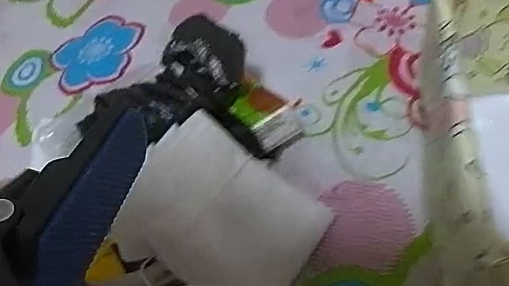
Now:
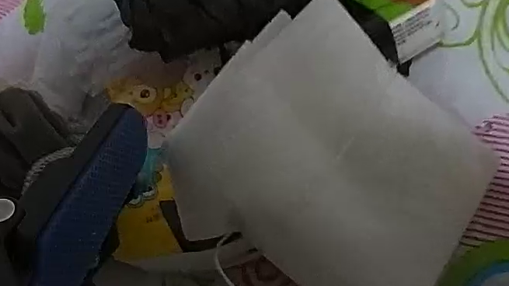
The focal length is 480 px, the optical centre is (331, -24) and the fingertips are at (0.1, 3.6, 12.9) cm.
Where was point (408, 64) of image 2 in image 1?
[274, 151]
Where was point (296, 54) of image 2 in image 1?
[180, 148]
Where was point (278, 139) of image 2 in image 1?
[169, 199]
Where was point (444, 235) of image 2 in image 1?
[287, 260]
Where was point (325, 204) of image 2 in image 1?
[199, 237]
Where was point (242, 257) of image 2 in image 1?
[161, 278]
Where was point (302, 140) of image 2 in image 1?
[182, 200]
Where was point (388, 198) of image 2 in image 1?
[241, 235]
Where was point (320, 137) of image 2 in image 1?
[194, 197]
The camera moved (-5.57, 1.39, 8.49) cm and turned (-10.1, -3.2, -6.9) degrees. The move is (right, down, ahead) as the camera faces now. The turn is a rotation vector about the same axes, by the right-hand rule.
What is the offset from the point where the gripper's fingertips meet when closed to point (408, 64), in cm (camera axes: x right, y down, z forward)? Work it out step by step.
Match in image 1: (274, 151)
Lens distortion: small
Without the rotation = (274, 151) rotated by (10.1, 3.2, 6.9) degrees = (288, 53)
Disparity in x = 288 - 408 = -120 px
Pixels from centre = 288 - 331 = -43 px
Depth = (focal length * move right - pixels from centre * move ahead) / disparity = (480 * (-5.57) - (-43) * 8.49) / (-120) = (-2673.6 - (-365.07)) / (-120) = -2308.53 / (-120) = 19.2 cm
Right of the camera = (x - centre x) * depth / focal length = (408 - 331) * 19.2 / 480 = 3.1 cm
Down from the camera = (y - centre y) * depth / focal length = (64 - (-24)) * 19.2 / 480 = 3.5 cm
From the fingertips = (right, down, depth) - fingertips = (3.1, 3.5, 19.2) - (0.1, 3.6, 12.9) = (3.0, -0.1, 6.3) cm
Between the fingers? no
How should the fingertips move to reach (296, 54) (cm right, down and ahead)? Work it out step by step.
Match in image 1: (180, 148)
Lens distortion: too large to triangulate
Depth by eye ~ 13.4 cm
Right of the camera = (x - centre x) * depth / focal length = (296 - 331) * 13.4 / 480 = -1.0 cm
Down from the camera = (y - centre y) * depth / focal length = (54 - (-24)) * 13.4 / 480 = 2.2 cm
From the fingertips = (right, down, depth) - fingertips = (-1.0, 2.2, 13.4) - (0.1, 3.6, 12.9) = (-1.1, -1.4, 0.5) cm
Between the fingers? maybe
